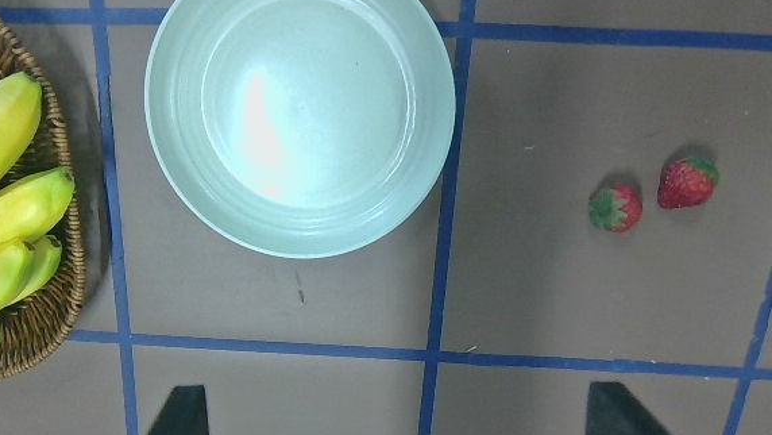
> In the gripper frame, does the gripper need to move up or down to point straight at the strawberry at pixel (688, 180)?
Up.
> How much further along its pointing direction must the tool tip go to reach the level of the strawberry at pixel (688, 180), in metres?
0.256 m.
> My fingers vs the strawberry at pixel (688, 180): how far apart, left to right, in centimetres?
Right: 19.7 cm.
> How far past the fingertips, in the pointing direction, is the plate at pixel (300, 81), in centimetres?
27.4 cm.
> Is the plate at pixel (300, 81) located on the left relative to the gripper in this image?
Yes.
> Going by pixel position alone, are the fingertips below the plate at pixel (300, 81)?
Yes.
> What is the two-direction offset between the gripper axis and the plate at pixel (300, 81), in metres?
Left: 0.051 m, then up: 0.089 m.
